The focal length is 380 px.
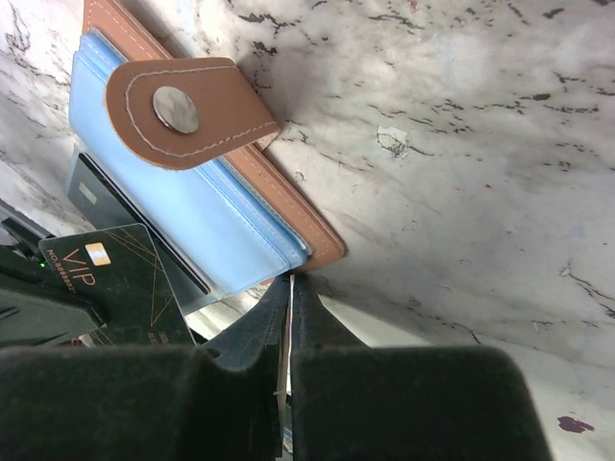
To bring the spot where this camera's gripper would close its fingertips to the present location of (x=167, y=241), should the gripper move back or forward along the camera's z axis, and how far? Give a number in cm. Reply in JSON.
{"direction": "forward", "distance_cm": 2.1}

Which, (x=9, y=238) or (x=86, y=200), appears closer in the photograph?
(x=86, y=200)

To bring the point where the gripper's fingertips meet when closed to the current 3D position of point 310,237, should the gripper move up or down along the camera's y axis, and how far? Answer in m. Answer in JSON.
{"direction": "up", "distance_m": 0.018}

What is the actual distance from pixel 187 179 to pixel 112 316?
3.92 inches

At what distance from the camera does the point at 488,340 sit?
11.3 cm

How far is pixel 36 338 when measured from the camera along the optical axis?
7.19 inches

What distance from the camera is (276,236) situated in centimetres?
12.4

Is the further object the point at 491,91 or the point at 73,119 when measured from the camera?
the point at 73,119

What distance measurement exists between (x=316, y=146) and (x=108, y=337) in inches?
6.19

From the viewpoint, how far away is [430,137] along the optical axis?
3.25 inches

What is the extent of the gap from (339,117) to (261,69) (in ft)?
0.08

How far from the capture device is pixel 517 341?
0.11 metres

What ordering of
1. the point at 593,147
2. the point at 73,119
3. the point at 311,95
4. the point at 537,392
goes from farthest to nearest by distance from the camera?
the point at 73,119, the point at 537,392, the point at 311,95, the point at 593,147

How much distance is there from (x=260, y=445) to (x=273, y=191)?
72mm

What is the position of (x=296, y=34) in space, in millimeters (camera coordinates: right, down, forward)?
(-3, -45, 85)

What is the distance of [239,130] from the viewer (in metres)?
0.09

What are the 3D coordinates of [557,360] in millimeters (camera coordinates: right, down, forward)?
(68, 35, 102)

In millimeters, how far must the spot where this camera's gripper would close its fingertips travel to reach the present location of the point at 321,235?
35

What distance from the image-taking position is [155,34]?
11.0cm

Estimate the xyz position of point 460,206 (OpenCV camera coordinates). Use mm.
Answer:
(36, -6, 89)

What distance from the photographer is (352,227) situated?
11.5 centimetres

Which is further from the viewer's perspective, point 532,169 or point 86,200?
point 86,200

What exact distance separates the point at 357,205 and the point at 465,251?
0.102 ft

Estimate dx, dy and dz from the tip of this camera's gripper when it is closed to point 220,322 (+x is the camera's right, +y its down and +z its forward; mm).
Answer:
(-52, 38, 93)

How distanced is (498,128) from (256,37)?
60mm

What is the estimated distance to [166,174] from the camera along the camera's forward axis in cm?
13.5

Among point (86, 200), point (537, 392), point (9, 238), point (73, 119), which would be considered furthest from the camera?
point (9, 238)
